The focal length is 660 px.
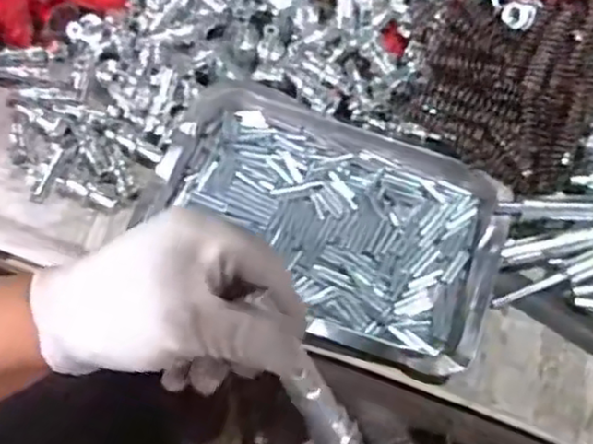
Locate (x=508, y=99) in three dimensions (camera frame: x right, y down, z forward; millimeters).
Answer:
(156, -91, 488)

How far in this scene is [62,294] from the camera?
0.310m

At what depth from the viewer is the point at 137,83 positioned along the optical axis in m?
0.528

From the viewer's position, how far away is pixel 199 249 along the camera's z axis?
30.4cm

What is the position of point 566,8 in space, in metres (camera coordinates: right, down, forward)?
(0.203, -0.160, 0.497)

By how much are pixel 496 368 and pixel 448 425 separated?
0.053 m

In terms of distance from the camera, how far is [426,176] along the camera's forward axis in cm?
52.6

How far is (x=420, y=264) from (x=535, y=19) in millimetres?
202

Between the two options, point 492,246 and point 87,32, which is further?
point 87,32

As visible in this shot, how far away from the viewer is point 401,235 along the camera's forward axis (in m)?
0.506

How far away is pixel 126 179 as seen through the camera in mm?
509

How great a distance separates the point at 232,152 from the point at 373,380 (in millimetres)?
207

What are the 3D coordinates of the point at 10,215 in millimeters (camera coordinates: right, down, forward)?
(-217, -5, 501)

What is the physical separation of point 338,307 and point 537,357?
0.481 feet

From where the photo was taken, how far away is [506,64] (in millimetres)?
488

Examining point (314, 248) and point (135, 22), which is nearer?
point (314, 248)

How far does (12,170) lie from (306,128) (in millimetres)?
234

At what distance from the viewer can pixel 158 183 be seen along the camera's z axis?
19.69 inches

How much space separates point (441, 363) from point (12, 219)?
331 mm

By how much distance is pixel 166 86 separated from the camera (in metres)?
0.520

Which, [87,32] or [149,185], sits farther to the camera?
[87,32]
